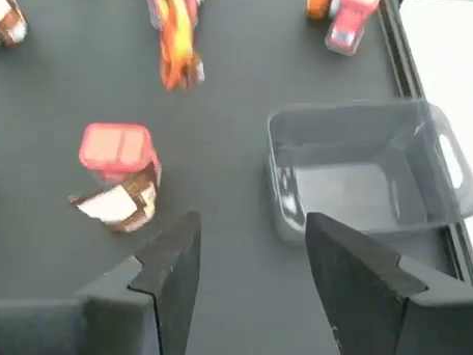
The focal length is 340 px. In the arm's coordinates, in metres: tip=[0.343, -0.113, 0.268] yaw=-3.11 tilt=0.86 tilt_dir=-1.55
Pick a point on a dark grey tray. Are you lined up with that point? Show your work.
Dark grey tray: at (365, 179)
Going straight down, the gripper lands at: (228, 315)
Error right in the image ≈ 0.172 m
Error up in the image ≈ 0.155 m
Image right, in the arm's axes = (cos(yaw), sin(yaw)) = (cos(-3.11), sin(-3.11)) = (-1.000, -0.032)
Image up, in the arm's axes = (-sin(yaw), cos(yaw)) = (0.032, -1.000)
Move = error right × image right + error up × image up = 0.172 × (-1.000, -0.032) + 0.155 × (0.032, -1.000) = (-0.167, -0.161) m
New position = tip + move = (0.343, -0.113) + (-0.167, -0.161) = (0.176, -0.274) m
Distance to move = √((-0.167)² + (-0.161)²) = 0.232 m
Lined up (within 0.02 m)? 0.232 ≥ 0.02, so no
